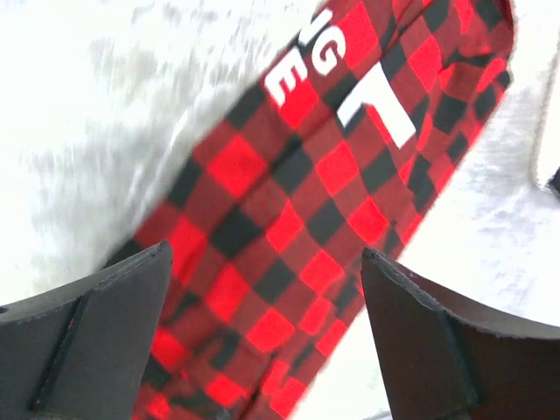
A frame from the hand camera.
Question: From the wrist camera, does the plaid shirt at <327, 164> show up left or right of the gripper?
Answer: right

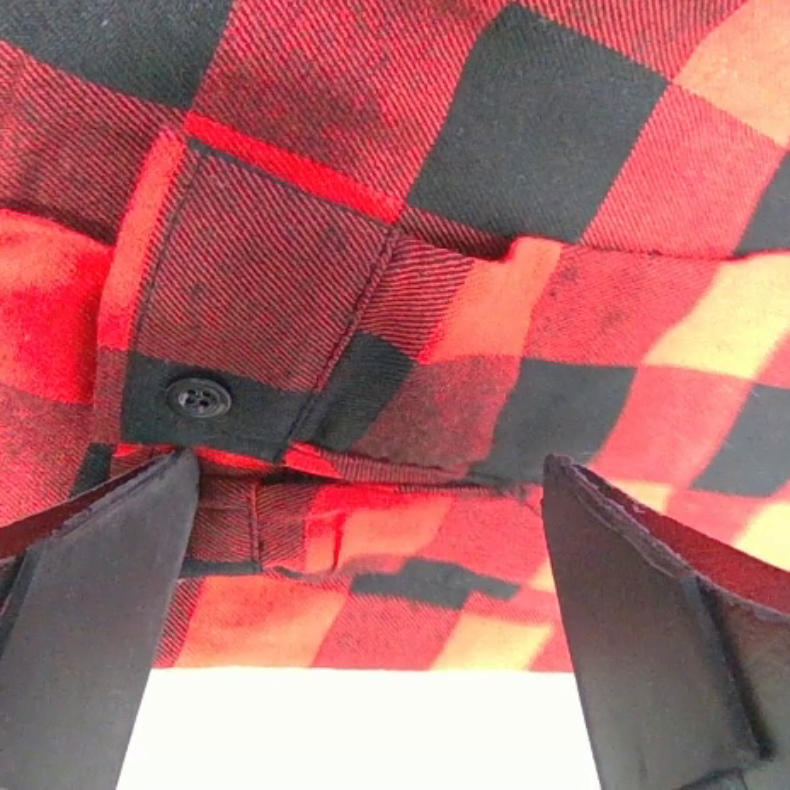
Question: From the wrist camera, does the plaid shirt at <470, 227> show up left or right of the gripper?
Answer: right

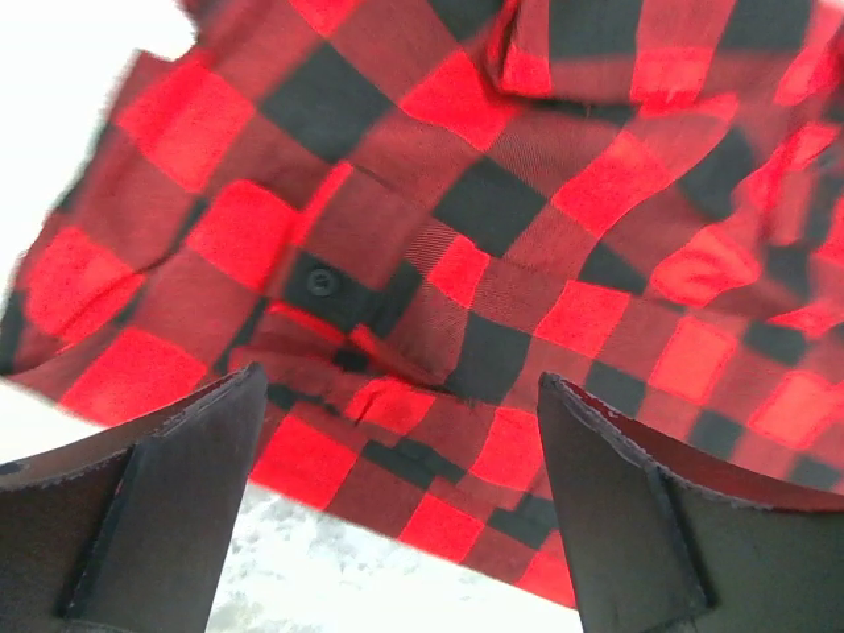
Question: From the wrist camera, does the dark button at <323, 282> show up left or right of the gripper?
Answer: left

